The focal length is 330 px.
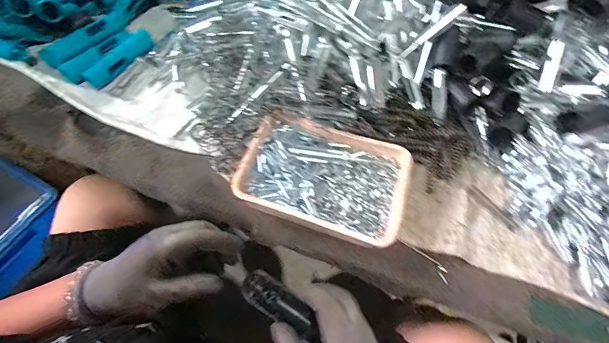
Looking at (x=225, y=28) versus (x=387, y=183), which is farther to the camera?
(x=225, y=28)

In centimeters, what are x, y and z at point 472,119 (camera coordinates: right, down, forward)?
(24.9, -7.8, 48.6)

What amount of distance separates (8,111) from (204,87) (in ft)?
0.879

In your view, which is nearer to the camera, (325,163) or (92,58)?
(325,163)

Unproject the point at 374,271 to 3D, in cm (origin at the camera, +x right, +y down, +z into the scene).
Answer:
(8.4, 11.9, 39.1)

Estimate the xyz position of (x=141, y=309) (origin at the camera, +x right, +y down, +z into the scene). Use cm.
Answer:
(-15.3, 12.9, 30.8)

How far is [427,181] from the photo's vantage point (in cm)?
45.2

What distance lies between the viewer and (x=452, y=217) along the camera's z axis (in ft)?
1.408

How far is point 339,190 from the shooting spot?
0.421 meters

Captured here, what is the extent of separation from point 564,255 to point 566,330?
3.36 inches

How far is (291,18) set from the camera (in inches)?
19.17

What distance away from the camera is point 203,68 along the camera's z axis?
1.645 feet

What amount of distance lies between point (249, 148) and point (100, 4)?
41.2cm

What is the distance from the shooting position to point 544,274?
39.6 cm

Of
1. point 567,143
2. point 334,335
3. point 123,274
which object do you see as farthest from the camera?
point 567,143

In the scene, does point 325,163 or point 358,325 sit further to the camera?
point 325,163

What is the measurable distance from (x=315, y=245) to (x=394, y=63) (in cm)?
28.5

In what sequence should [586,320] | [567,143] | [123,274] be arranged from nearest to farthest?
1. [123,274]
2. [586,320]
3. [567,143]

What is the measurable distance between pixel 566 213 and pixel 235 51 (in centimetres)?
49.9

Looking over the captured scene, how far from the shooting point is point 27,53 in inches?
20.70

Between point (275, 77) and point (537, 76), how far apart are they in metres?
0.393

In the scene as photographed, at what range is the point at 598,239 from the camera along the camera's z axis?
0.410 metres

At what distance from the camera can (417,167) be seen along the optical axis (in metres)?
0.454
